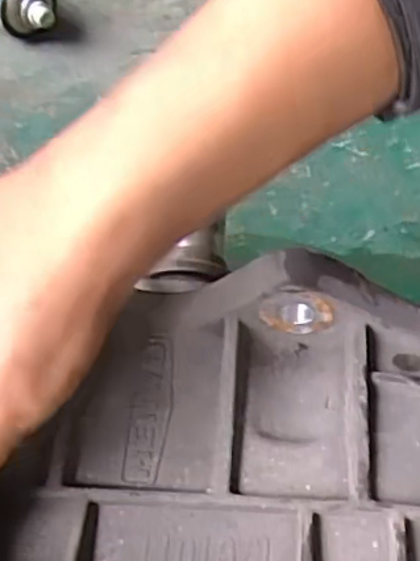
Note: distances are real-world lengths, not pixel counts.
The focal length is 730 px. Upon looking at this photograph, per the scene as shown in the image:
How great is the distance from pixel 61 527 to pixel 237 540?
5.6cm

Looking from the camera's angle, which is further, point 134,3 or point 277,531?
point 134,3

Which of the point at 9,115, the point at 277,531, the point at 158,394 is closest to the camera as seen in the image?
the point at 277,531

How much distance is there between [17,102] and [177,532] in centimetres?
51.1

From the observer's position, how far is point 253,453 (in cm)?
23.9

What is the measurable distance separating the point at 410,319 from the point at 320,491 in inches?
2.85

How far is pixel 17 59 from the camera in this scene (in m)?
0.699

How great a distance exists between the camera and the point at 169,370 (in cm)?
25.9

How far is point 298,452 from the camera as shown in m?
0.239

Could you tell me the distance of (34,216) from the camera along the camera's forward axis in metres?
0.173

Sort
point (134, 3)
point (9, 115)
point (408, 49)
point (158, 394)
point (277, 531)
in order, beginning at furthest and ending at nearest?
point (134, 3)
point (9, 115)
point (158, 394)
point (277, 531)
point (408, 49)

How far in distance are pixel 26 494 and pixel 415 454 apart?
0.127 meters

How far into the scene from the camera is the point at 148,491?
0.761ft

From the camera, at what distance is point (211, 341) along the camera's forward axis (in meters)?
0.261

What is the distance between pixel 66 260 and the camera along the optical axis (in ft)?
0.562

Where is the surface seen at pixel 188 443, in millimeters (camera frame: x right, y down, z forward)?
(-7, 55, 243)

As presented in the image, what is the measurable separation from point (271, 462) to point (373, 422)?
36mm

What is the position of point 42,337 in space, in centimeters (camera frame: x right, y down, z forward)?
(-4.0, 1.4, 17.5)

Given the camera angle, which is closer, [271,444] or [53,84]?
[271,444]

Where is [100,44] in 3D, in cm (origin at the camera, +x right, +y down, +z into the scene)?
(-10.3, -22.2, 70.9)

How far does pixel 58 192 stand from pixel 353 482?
4.99 inches

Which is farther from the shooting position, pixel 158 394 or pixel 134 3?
pixel 134 3

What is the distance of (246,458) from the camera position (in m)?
0.238
